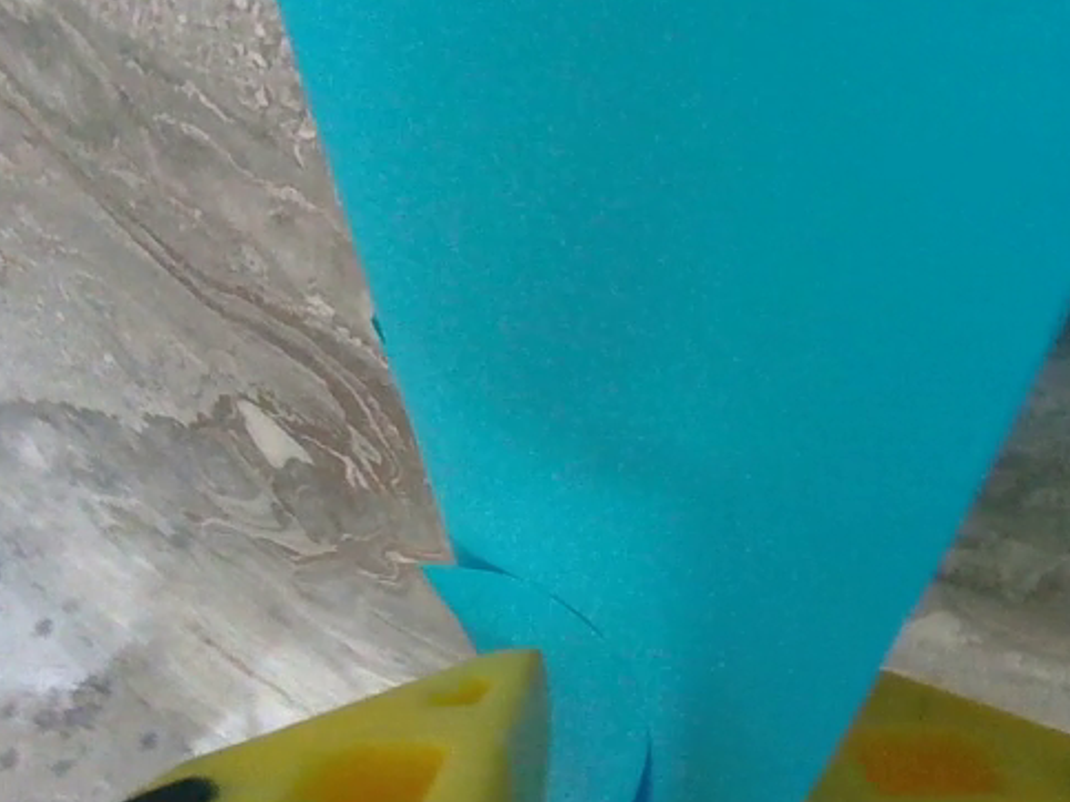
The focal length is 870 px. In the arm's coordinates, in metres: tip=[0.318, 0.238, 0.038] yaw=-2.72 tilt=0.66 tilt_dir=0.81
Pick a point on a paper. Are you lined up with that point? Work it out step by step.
Paper: at (736, 134)
Where the gripper would land if it went straight down: (700, 617)
Error right in the picture: about -0.002 m
Error up in the picture: about 0.058 m
Picture right, in the arm's axes = (cos(yaw), sin(yaw)) = (cos(-2.72), sin(-2.72)) = (-0.912, -0.409)
Picture up, in the arm's axes = (-sin(yaw), cos(yaw)) = (0.409, -0.912)
Move = error right * picture right + error up * picture up = -0.002 * (-0.912, -0.409) + 0.058 * (0.409, -0.912) = (0.026, -0.052) m
New position = tip + move = (0.318, 0.238) + (0.026, -0.052) = (0.344, 0.186) m
Length of the move = sqrt(0.026^2 + (-0.052)^2) = 0.058 m
Lined up (within 0.02 m)? 0.058 >= 0.02, so no
